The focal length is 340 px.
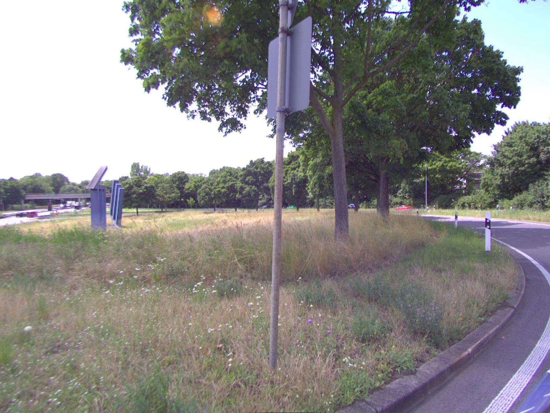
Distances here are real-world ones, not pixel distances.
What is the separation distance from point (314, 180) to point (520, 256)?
783 inches

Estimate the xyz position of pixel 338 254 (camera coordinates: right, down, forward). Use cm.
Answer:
(127, 92, 676)

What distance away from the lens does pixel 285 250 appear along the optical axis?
656cm

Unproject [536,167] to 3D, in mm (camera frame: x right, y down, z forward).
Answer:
(34654, -4938, 44228)

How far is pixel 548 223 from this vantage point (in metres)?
21.9

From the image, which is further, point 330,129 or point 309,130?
point 309,130

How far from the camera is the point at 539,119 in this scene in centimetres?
5667

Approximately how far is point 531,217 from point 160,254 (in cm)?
2897

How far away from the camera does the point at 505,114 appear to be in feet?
54.8

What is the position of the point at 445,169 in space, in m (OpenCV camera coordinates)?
(31.52, -6.53, 62.12)

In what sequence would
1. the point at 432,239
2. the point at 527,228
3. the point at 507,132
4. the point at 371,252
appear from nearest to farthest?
the point at 371,252, the point at 432,239, the point at 527,228, the point at 507,132

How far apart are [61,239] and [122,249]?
180 centimetres

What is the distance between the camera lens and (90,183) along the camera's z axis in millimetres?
61886

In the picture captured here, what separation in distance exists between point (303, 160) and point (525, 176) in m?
34.2

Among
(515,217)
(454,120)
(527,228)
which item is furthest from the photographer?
(515,217)

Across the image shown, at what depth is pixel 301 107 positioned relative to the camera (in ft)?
8.11

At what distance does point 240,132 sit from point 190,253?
24.9ft

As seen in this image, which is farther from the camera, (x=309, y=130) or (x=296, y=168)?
(x=296, y=168)

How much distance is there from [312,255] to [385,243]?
239 cm

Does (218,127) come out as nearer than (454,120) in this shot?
Yes

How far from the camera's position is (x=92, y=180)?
63.1 meters

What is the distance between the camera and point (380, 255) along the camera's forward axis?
8.01 metres

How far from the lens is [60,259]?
5901mm
